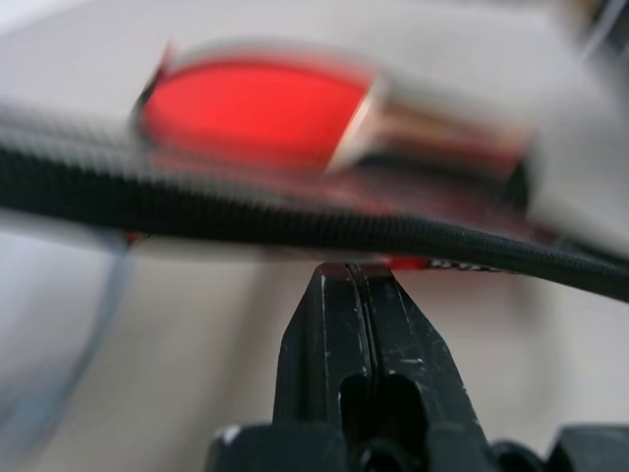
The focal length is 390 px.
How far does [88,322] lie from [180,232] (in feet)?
0.415

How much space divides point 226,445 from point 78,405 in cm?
12.8

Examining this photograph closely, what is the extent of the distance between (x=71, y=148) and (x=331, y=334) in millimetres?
56

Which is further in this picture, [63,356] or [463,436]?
[63,356]

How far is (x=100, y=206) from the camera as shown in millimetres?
68

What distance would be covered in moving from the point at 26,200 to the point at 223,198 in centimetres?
3.3

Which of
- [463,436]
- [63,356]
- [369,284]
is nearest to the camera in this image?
[463,436]

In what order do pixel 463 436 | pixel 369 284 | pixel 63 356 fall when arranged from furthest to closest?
pixel 63 356
pixel 369 284
pixel 463 436

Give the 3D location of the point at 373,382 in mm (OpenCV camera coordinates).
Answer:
(9, 23, 61)

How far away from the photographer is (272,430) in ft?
0.173

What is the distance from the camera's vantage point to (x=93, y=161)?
68 mm

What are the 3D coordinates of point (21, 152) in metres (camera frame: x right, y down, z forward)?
(-0.050, -0.015, 0.065)

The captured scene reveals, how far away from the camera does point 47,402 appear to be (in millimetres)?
145

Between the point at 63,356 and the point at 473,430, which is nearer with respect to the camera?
the point at 473,430

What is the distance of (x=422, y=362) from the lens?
0.205 feet

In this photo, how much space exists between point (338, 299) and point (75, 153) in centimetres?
5.4

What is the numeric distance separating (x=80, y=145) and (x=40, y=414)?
125 mm

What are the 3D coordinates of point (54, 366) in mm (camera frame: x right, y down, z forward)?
(-106, 52, 155)

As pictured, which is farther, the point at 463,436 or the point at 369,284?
the point at 369,284

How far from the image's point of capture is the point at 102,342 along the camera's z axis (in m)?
0.162

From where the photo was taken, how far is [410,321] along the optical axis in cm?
7.0

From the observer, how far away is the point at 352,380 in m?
0.060

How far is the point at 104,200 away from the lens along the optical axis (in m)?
0.067
